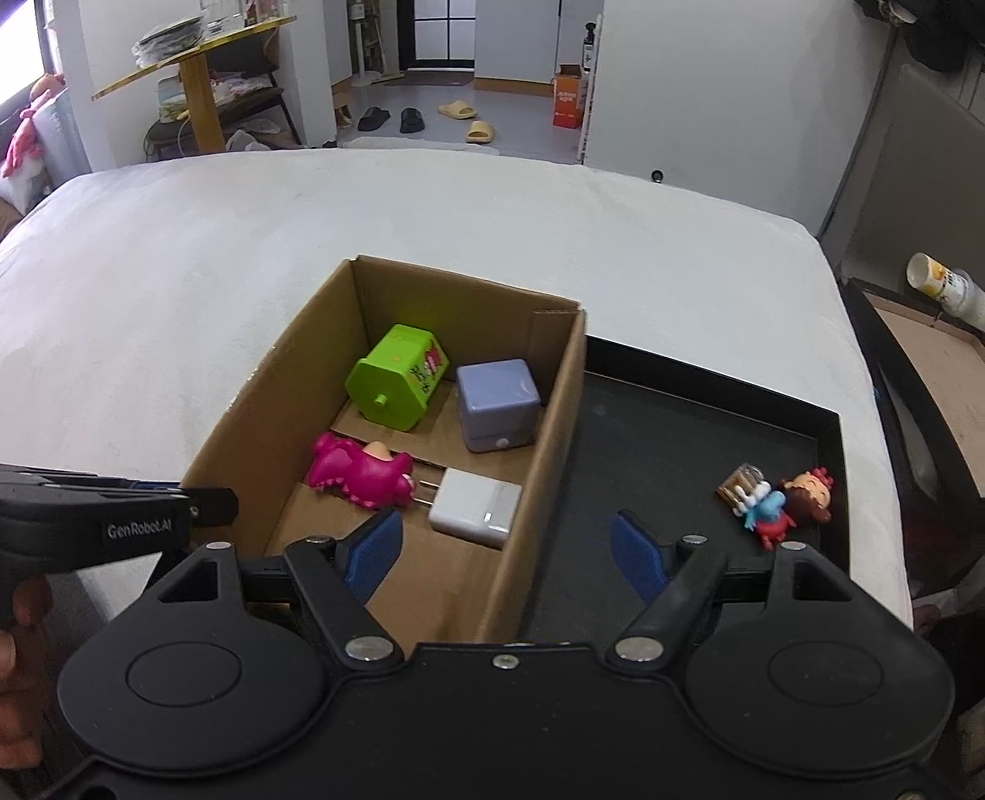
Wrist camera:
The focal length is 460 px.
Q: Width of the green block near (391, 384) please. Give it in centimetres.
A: The green block near (391, 384): about 4.6 centimetres.
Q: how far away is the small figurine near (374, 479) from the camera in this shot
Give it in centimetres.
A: Depth: 23.7 centimetres.
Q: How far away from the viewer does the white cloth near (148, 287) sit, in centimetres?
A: Around 40.3 centimetres.
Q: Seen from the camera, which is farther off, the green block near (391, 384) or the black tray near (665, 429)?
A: The black tray, it's more distant.
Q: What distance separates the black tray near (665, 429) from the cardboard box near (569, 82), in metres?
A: About 1.931 metres.
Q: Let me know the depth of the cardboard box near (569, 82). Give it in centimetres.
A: About 160.5 centimetres from the camera.
